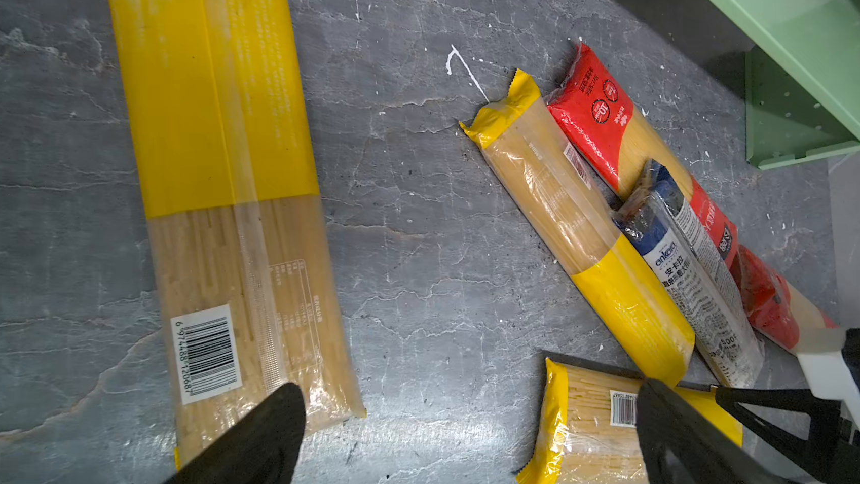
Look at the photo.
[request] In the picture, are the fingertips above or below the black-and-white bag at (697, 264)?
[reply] below
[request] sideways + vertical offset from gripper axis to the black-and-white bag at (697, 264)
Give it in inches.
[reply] 8.8 right, then 4.2 down
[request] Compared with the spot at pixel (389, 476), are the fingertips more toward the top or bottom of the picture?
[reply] top
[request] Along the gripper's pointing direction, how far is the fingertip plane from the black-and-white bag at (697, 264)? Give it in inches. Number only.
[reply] 8.3
